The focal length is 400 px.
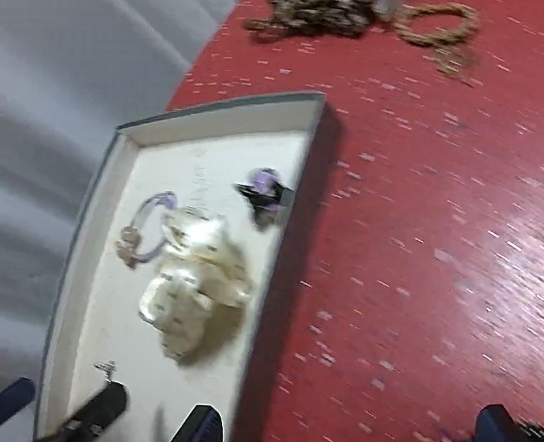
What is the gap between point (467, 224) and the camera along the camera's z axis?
0.18 m

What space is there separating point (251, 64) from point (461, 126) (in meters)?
0.20

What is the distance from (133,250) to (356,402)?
0.21m

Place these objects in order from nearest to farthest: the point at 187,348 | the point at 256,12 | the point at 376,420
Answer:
the point at 376,420 < the point at 187,348 < the point at 256,12

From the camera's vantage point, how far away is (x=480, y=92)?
0.700 feet

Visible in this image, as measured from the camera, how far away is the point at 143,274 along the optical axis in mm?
295

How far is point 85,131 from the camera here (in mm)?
485

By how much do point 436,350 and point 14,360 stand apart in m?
0.53

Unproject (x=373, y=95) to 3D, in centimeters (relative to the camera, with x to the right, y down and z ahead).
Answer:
(6.3, -8.5, 25.3)

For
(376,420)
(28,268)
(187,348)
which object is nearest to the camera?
(376,420)

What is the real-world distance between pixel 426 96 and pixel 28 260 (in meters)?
0.49

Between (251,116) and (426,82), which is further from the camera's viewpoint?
(251,116)

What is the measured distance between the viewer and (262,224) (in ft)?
0.82

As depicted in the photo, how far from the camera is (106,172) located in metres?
0.34

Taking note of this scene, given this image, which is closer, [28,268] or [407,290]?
[407,290]

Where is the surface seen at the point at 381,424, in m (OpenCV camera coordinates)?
(0.050, 0.096, 0.167)

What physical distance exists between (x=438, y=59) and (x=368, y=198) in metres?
0.11

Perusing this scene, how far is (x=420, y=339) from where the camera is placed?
175 mm

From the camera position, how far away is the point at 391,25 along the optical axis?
0.28 m

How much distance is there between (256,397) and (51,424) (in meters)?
0.22

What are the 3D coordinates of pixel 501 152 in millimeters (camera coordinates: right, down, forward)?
(121, -43, 191)

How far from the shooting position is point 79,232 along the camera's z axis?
1.052ft

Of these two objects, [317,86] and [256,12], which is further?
[256,12]
